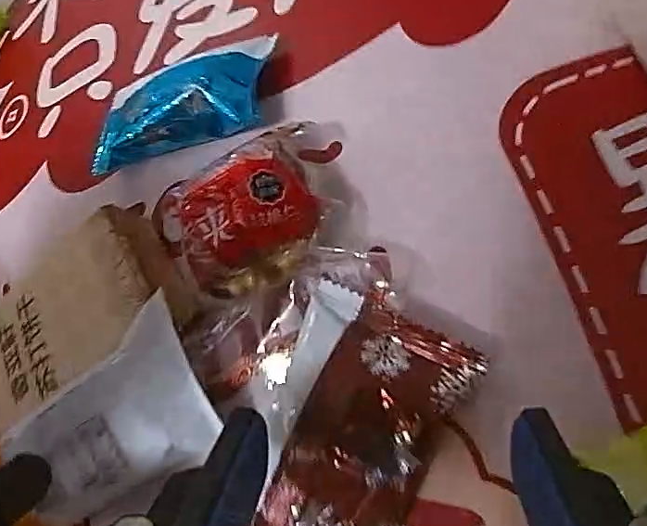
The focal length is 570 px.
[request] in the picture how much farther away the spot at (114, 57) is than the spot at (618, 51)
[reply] 9.5cm.
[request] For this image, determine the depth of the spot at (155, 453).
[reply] 15.9cm.
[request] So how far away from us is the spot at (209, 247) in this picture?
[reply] 16.5cm.
